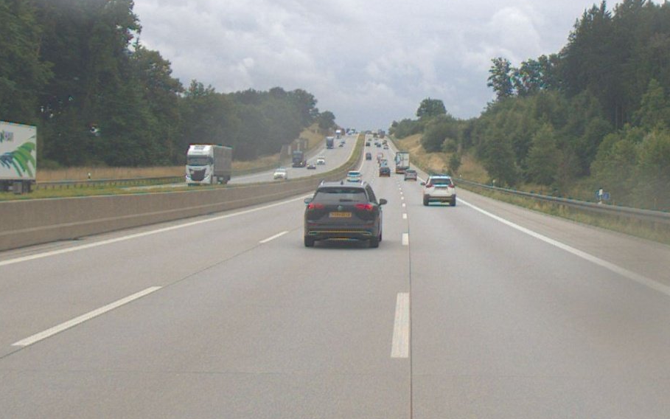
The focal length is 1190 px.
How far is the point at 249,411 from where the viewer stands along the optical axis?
807 centimetres

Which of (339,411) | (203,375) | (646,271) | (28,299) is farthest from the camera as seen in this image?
(646,271)

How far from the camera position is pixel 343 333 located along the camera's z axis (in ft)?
39.8

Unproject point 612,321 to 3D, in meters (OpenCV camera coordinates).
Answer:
(3.12, 1.21, 13.22)

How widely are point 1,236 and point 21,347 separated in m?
14.9

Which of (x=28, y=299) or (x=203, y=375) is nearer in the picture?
(x=203, y=375)

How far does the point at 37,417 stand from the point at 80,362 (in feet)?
7.71

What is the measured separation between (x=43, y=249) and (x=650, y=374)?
1820cm

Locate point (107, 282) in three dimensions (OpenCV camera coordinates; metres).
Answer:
(-3.30, 1.01, 17.62)

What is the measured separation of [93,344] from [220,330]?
4.77 ft

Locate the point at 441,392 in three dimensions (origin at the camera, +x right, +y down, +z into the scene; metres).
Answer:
(0.78, 1.29, 8.80)

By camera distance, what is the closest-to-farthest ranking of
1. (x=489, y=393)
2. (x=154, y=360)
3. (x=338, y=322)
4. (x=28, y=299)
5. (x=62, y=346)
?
(x=489, y=393)
(x=154, y=360)
(x=62, y=346)
(x=338, y=322)
(x=28, y=299)

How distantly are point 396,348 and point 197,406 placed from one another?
3208 mm

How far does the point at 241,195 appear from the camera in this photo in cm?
6198

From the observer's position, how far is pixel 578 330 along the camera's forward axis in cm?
1237

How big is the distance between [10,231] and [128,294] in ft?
35.3

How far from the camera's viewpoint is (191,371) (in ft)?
31.5

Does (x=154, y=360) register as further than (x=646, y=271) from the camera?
No

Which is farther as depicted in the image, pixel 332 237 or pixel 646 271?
pixel 332 237

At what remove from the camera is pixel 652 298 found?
625 inches

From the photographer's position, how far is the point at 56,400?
8437 millimetres

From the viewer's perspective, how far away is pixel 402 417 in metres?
7.78

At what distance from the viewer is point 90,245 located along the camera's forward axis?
27.2 metres
